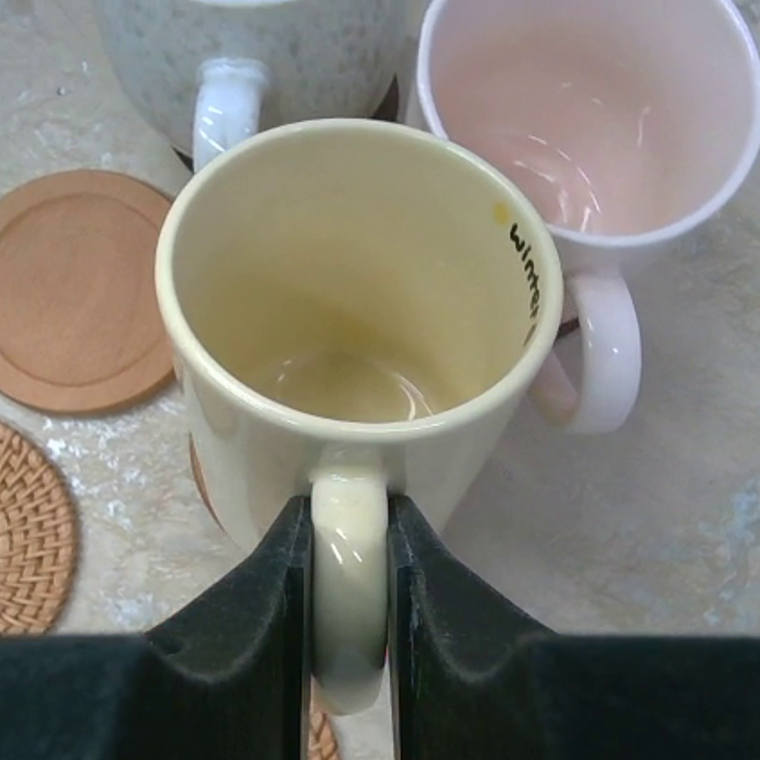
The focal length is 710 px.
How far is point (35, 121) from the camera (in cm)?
26.2
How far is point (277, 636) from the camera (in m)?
0.08
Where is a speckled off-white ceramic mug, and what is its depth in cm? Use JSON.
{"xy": [214, 67], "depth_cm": 18.3}
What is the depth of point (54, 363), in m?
0.24
